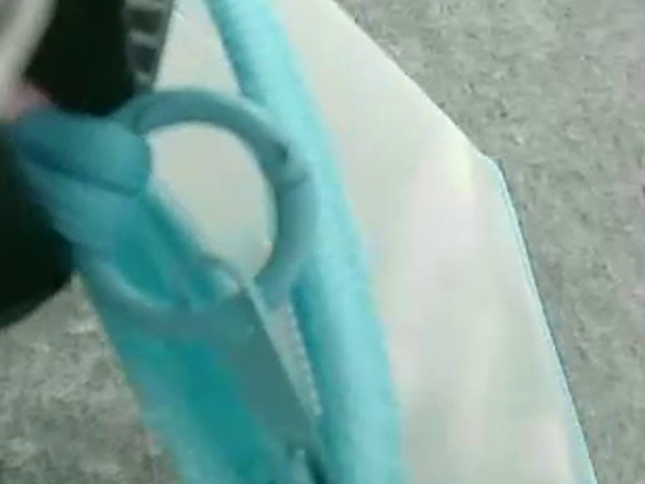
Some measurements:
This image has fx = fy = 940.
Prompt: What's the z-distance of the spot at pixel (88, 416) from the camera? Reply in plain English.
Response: Approximately 226 millimetres.

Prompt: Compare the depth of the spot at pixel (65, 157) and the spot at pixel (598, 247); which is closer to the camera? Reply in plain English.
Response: The spot at pixel (65, 157) is nearer the lens.

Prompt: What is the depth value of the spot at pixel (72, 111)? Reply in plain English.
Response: About 90 millimetres.

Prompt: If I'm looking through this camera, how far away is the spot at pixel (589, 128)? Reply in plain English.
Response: Around 325 millimetres.

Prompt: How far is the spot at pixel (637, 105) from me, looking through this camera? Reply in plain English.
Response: Approximately 340 millimetres.

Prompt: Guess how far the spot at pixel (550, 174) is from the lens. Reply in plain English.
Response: I'd estimate 310 millimetres.

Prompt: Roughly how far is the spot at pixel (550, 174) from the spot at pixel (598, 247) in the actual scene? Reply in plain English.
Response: My estimate is 29 millimetres.

